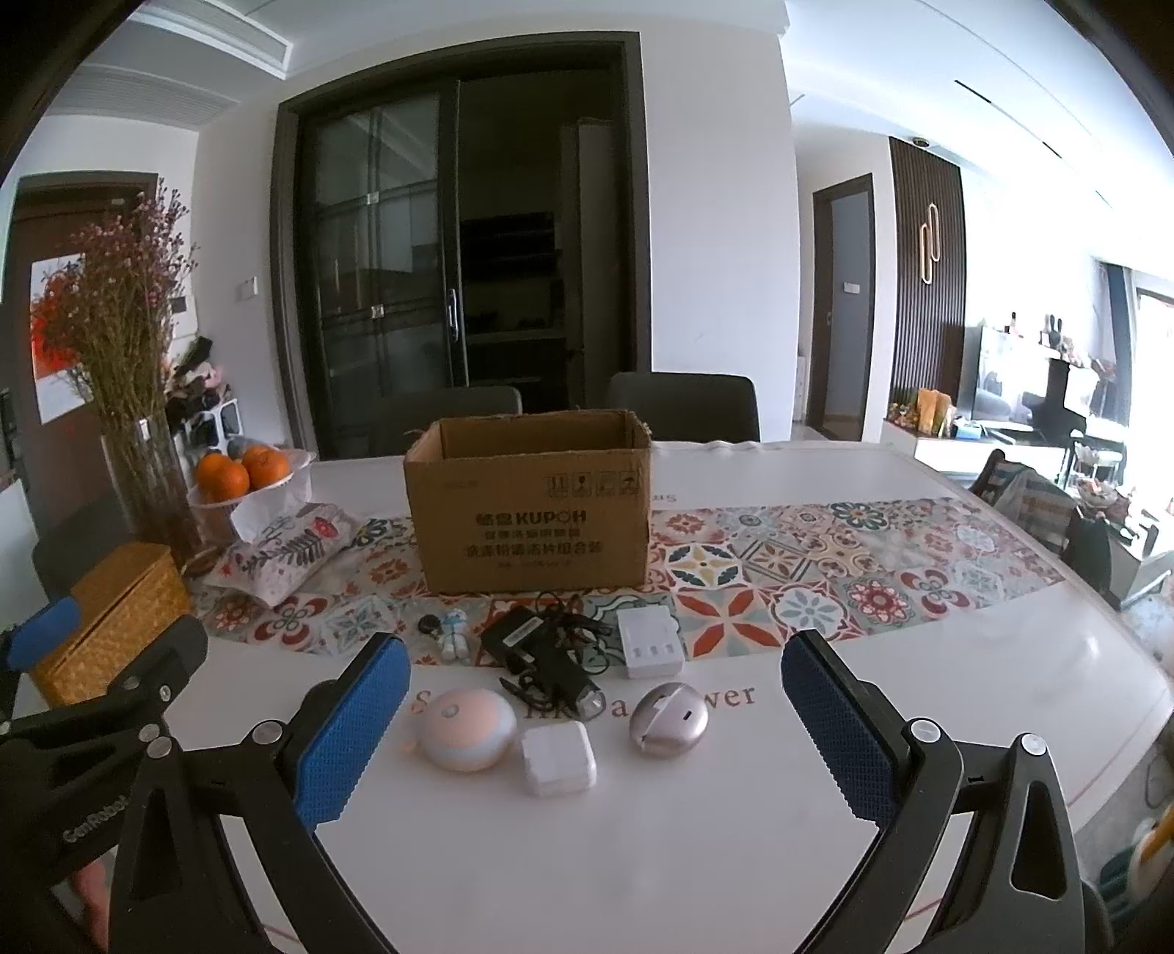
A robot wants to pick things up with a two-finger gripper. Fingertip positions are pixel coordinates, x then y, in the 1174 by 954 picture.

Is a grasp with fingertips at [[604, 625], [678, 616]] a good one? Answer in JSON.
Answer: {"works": true}

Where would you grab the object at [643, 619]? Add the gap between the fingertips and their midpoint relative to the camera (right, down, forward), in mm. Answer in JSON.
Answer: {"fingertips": [[597, 630], [685, 619]], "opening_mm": 83, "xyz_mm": [45, 110, 407]}

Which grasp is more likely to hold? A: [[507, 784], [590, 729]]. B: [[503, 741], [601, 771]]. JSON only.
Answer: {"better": "A", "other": "blocked"}

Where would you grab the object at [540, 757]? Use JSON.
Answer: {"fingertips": [[511, 773], [607, 758]]}

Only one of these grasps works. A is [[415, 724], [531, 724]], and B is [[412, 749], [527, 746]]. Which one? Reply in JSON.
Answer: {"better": "A", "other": "blocked"}

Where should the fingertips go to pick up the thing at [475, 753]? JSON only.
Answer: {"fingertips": [[413, 753], [527, 718]]}

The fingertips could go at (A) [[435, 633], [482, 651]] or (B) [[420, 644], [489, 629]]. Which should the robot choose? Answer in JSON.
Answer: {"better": "B", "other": "blocked"}

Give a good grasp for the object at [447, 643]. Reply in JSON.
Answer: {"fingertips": [[429, 643], [480, 638]]}

